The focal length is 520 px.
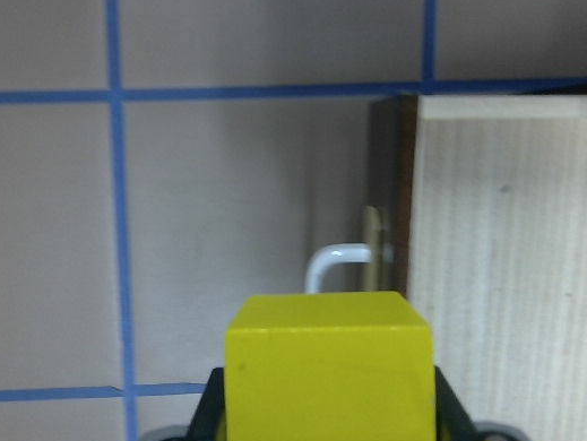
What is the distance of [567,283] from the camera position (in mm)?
321

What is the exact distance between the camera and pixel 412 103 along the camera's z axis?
0.951ft

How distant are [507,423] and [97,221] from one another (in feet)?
1.040

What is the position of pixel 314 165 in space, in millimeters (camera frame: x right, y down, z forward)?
(17, -42, 404)

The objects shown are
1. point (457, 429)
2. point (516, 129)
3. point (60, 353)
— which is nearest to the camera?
point (457, 429)

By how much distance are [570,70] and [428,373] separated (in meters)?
0.366

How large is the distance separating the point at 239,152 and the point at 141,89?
0.084 meters

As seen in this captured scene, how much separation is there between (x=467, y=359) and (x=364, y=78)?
211mm

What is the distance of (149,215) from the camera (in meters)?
0.399

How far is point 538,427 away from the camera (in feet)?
1.121

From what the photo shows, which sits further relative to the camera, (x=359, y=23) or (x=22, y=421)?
(x=22, y=421)

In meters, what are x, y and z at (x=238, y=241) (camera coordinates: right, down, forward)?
(-0.043, 0.016, 0.410)

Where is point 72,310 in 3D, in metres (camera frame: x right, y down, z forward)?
(-0.172, 0.070, 0.408)

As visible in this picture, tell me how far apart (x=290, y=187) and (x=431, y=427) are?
0.289 m

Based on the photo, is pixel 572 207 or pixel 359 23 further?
pixel 359 23

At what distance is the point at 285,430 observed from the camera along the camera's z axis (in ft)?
0.448

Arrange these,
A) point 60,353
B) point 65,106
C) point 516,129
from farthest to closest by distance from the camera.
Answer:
1. point 60,353
2. point 65,106
3. point 516,129

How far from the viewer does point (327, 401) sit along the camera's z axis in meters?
0.138

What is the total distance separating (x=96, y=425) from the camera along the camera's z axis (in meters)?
0.428

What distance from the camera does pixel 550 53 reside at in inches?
15.92

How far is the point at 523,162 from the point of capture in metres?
0.304

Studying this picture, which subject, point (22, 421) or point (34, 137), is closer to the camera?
point (34, 137)

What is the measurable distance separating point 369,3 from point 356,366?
1.048ft
